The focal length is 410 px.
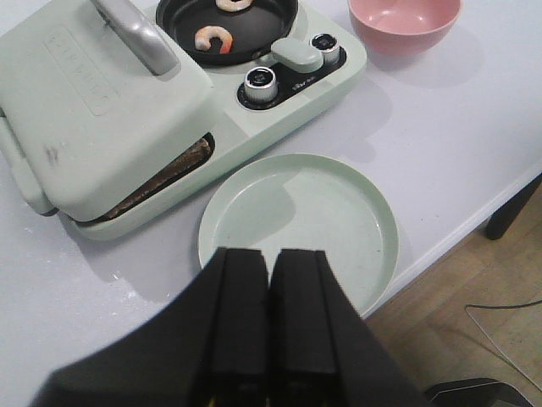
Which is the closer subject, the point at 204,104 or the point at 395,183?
the point at 204,104

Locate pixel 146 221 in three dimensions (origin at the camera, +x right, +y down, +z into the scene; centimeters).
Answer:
(-11.9, 3.5, 39.7)

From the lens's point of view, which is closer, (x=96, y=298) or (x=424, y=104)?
(x=96, y=298)

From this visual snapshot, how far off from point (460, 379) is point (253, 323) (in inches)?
45.72

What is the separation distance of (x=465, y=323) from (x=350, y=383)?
3.962ft

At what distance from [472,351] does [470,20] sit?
86.2 centimetres

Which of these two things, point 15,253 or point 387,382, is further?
point 15,253

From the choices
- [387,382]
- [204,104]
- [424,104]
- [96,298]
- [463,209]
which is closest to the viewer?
[387,382]

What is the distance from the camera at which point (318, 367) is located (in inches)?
2.78

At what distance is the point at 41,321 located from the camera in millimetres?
377

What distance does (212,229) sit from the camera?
0.402 metres

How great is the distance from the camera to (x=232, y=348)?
0.248 feet

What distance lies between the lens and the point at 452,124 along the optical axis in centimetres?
47.0

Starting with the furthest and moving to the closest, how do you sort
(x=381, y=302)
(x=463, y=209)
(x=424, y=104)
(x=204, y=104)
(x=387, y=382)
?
(x=424, y=104)
(x=463, y=209)
(x=381, y=302)
(x=204, y=104)
(x=387, y=382)

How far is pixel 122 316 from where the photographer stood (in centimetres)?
37.4

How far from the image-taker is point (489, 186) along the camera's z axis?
0.423 m

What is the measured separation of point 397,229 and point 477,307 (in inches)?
36.17

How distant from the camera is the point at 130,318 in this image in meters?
0.373

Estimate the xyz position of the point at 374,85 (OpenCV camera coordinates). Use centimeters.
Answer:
(12.6, -12.2, 51.1)

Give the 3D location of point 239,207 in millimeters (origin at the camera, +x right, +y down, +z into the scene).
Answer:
(-33, 23, 419)

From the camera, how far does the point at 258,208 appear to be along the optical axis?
16.43 inches

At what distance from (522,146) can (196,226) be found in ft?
1.164

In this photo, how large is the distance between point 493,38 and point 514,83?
82 mm
